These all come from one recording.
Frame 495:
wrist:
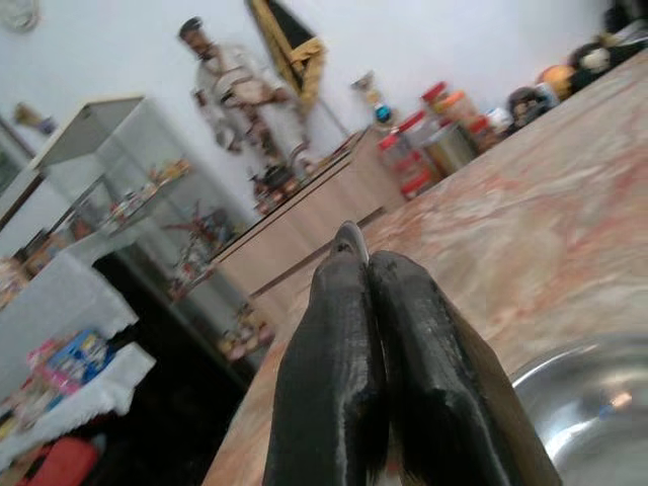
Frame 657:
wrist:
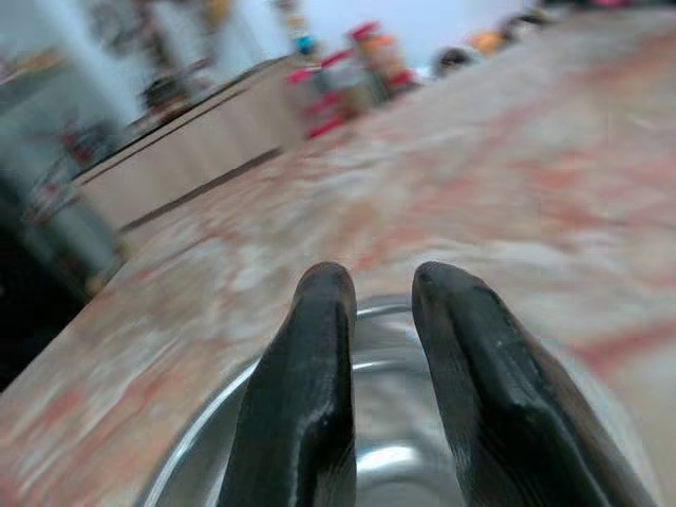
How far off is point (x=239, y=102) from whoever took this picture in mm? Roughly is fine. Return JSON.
{"value_mm": 993}
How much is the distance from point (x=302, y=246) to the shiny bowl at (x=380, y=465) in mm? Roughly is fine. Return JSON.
{"value_mm": 290}
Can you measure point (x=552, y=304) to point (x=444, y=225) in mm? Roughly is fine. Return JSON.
{"value_mm": 131}
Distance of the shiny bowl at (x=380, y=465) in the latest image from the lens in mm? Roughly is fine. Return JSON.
{"value_mm": 168}
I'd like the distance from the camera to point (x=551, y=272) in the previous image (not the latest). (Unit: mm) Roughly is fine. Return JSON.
{"value_mm": 416}
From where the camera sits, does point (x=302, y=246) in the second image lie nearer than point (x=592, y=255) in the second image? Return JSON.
{"value": false}
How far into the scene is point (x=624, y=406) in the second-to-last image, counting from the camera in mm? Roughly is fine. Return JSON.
{"value_mm": 222}
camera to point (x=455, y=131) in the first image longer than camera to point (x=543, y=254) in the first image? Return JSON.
{"value": true}
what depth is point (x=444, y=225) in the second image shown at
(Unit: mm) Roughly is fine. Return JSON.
{"value_mm": 342}
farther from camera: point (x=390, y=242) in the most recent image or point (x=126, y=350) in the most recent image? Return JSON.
{"value": "point (x=126, y=350) in the most recent image"}
